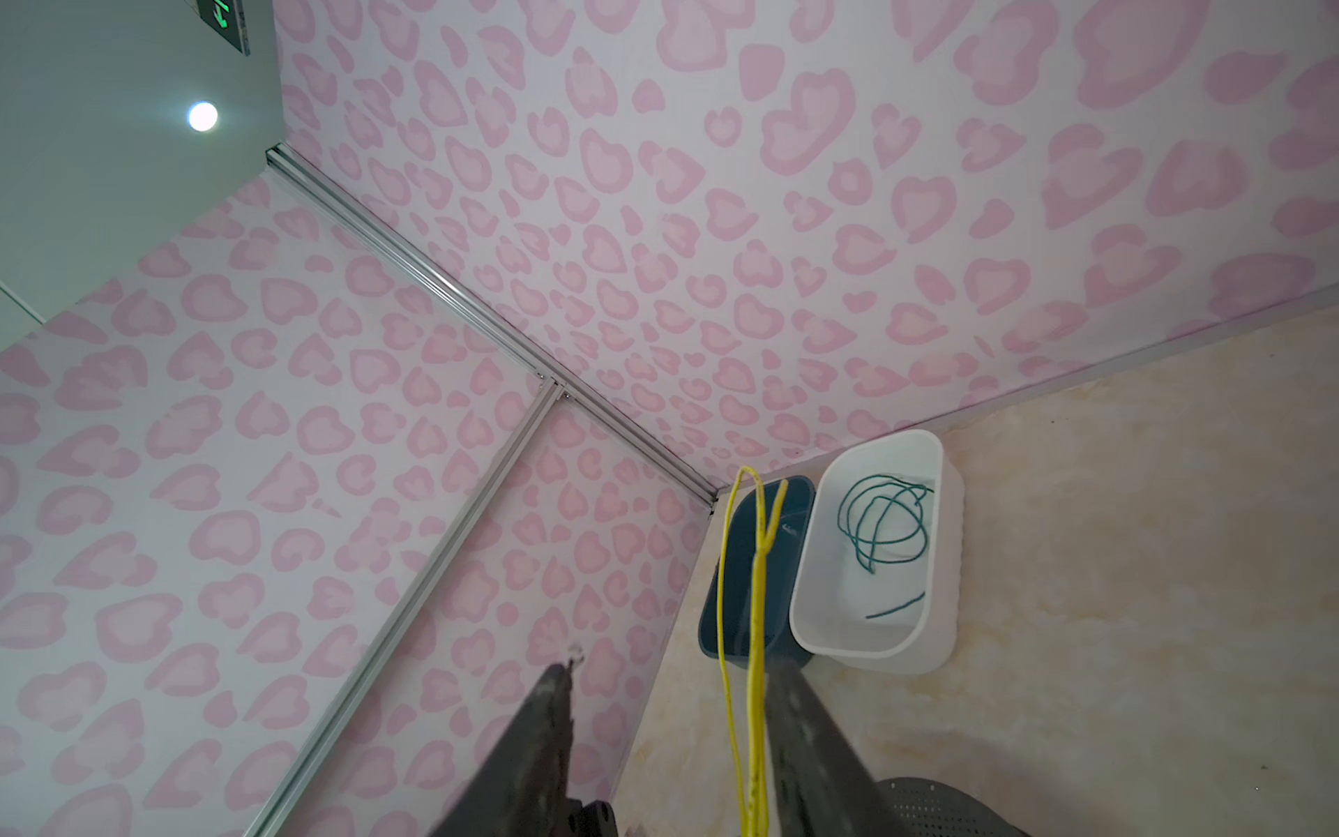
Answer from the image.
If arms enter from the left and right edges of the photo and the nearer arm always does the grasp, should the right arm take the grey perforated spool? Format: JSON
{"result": "yes"}
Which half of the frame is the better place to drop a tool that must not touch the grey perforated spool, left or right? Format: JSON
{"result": "left"}
